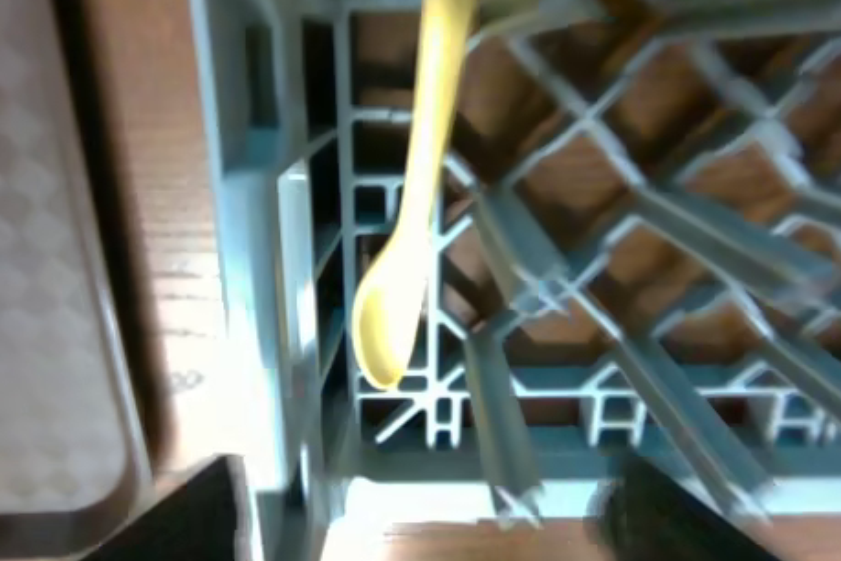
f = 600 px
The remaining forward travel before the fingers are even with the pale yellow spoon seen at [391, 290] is 93mm.
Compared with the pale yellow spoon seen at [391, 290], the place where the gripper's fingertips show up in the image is lower.
